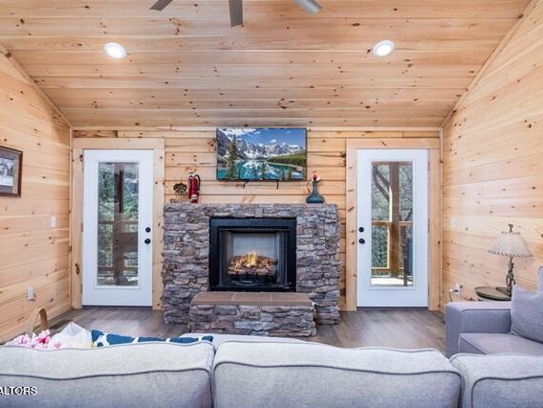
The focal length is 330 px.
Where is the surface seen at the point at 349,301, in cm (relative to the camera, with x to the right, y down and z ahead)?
(96, 120, 416)

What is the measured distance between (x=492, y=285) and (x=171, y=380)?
11.0 feet

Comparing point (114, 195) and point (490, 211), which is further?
point (114, 195)

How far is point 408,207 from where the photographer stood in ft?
13.9

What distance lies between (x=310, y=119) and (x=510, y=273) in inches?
99.8

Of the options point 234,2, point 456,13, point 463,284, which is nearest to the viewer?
point 234,2

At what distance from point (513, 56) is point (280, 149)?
2373 millimetres

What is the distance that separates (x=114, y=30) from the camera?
9.52 feet

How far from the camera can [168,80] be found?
3.48 meters

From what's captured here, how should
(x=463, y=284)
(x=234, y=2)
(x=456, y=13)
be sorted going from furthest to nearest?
1. (x=463, y=284)
2. (x=456, y=13)
3. (x=234, y=2)

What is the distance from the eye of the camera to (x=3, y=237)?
301 cm

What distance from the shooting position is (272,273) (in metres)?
3.97

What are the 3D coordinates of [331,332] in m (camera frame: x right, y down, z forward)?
(0.61, 1.32, 3.44)

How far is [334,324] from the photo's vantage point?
367cm

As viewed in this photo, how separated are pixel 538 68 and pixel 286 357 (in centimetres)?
314

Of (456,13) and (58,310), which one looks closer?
(456,13)

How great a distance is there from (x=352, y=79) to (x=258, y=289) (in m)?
2.49

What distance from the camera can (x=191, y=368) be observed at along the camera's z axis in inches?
35.9

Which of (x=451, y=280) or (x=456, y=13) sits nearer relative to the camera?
(x=456, y=13)

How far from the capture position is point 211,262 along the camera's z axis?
379 centimetres

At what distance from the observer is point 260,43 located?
307cm

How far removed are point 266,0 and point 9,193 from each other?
291 centimetres

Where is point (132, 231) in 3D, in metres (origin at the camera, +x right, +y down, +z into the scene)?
(-1.76, 0.35, 4.15)
